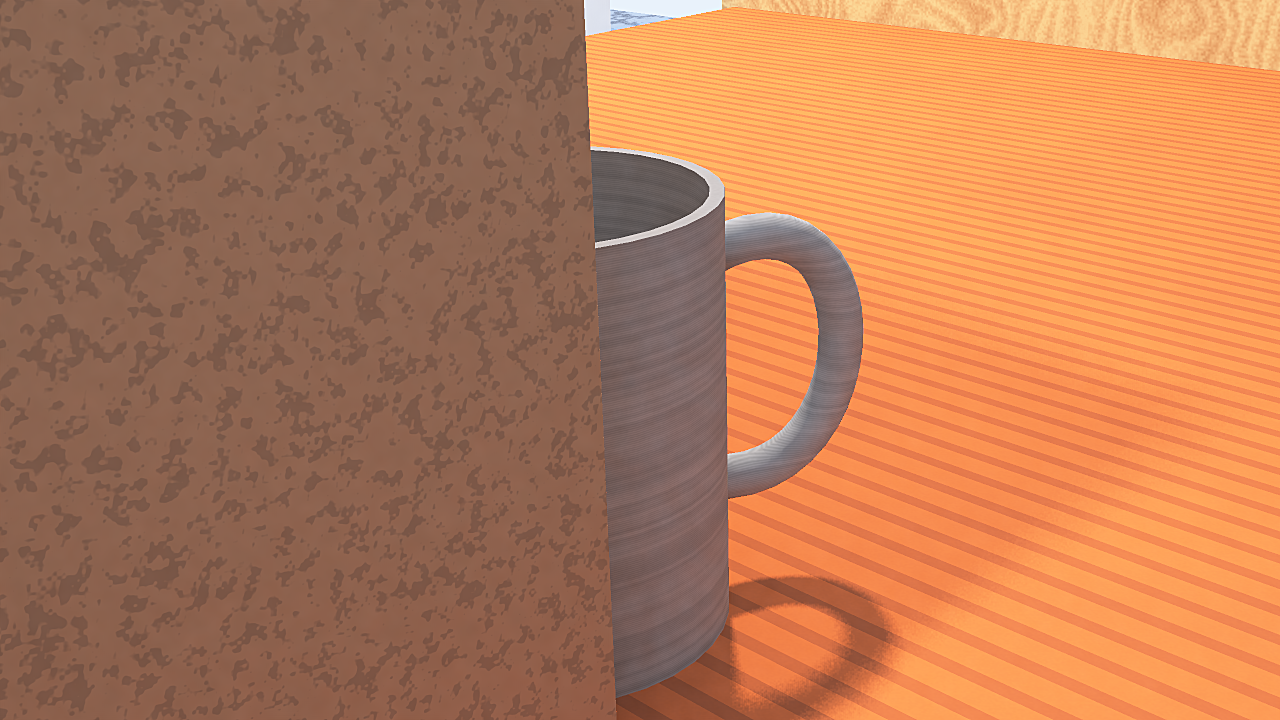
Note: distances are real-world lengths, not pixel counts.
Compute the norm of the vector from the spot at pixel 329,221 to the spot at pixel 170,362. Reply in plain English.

Somewhere around 2.5 centimeters.

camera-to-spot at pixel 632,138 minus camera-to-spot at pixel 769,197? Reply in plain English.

Close to 10.4 centimeters.

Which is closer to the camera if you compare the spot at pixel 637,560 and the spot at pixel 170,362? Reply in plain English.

The nearer one is the spot at pixel 170,362.

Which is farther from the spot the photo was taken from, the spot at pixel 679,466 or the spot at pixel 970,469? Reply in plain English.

The spot at pixel 970,469 is farther.

